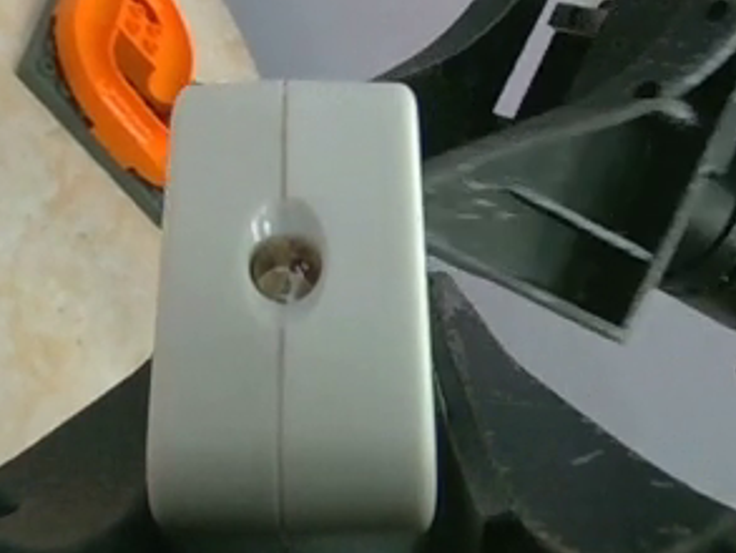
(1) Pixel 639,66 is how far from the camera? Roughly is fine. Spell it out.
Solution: twenty-nine centimetres
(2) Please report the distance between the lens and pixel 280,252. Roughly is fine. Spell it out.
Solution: eight centimetres
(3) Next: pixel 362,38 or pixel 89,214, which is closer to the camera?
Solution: pixel 89,214
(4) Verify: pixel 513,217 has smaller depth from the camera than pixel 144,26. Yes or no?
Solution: yes
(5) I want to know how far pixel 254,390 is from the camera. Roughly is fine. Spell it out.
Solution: eight centimetres
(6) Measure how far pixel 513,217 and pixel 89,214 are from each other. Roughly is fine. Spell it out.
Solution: thirty-four centimetres
